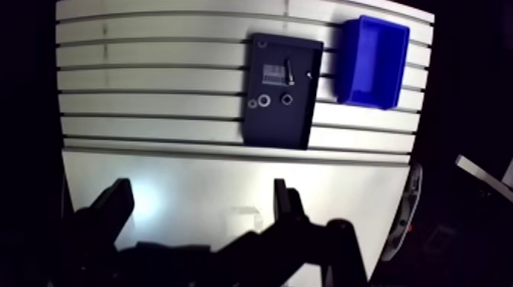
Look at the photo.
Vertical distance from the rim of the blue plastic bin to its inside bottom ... 7.2 cm
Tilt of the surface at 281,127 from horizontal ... 2°
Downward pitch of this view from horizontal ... 72°
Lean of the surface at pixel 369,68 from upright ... 89°
